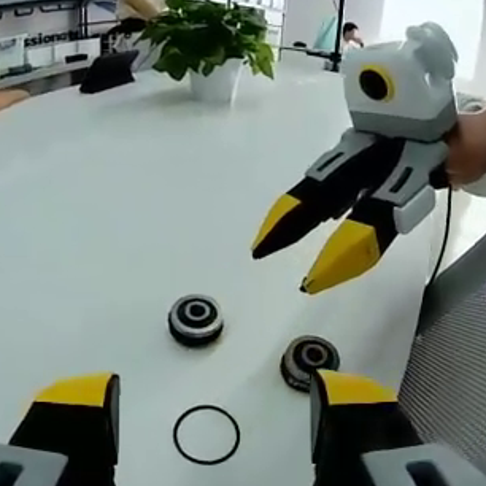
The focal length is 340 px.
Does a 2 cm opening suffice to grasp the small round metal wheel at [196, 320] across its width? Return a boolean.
False
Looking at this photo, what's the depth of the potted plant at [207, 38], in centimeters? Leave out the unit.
73.6
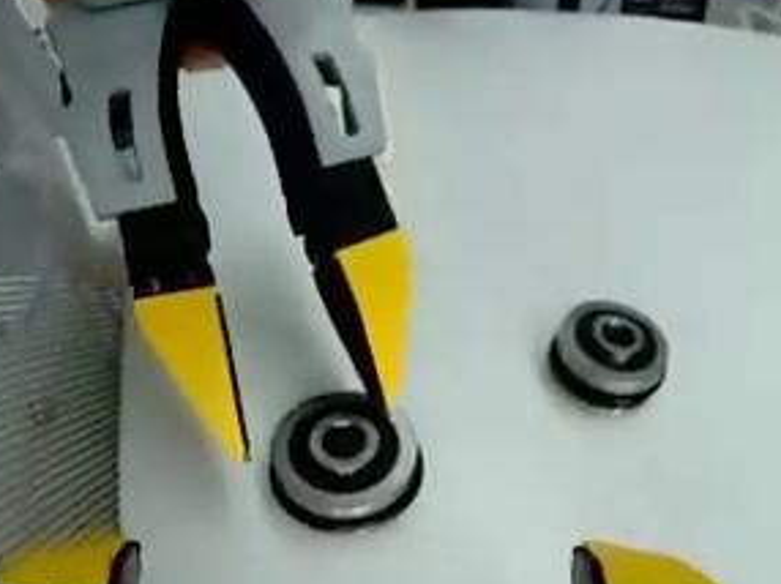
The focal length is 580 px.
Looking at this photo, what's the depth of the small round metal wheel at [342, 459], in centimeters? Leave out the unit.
15.3
